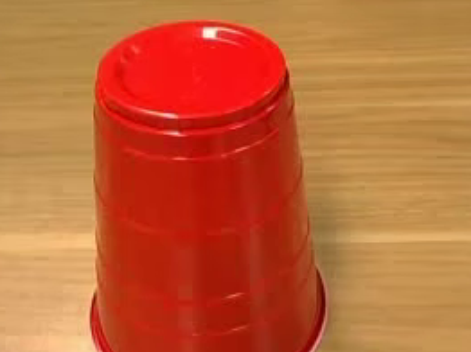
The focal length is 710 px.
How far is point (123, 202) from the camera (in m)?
0.217
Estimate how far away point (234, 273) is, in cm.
22.6
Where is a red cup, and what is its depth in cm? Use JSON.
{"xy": [209, 309], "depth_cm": 22.9}
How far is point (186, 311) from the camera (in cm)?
22.8
